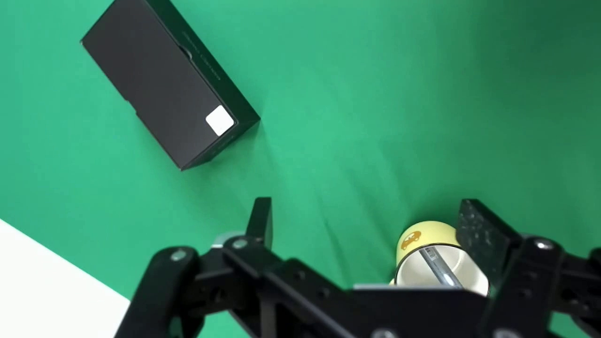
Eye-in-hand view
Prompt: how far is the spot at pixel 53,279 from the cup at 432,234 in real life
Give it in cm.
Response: 65.2 cm

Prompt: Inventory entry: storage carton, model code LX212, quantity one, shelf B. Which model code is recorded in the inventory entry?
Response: LX212

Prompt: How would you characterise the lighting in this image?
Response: Bright and fairly even

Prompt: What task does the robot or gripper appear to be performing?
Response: Apparently grasping or placing a cup

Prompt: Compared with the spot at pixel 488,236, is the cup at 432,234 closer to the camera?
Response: no

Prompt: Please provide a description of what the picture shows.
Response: A black gripper is positioned over a green surface on which a black box with a white square patch lies near a yellow cup with a white interior.

